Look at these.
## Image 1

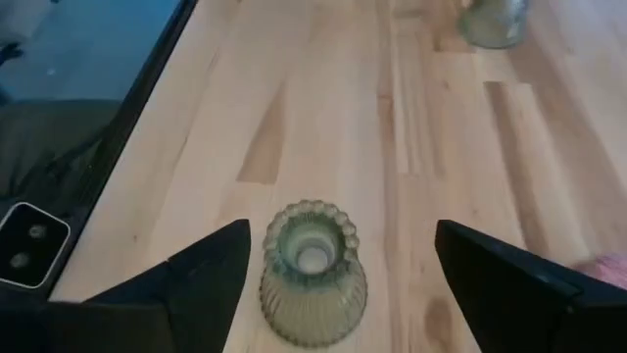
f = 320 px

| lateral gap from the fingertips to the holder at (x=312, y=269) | Left: 13 mm |
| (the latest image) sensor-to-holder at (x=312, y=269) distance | 127 mm |
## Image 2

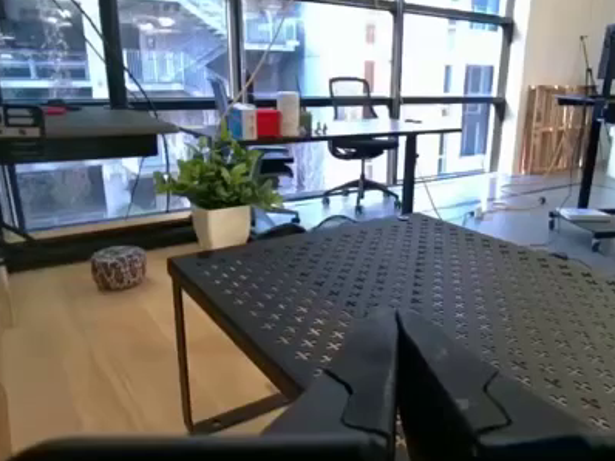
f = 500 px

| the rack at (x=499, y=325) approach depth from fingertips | 123 mm |
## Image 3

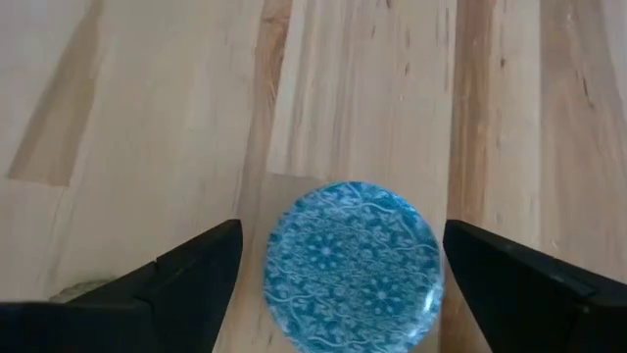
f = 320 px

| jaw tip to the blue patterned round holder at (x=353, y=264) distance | 13 mm |
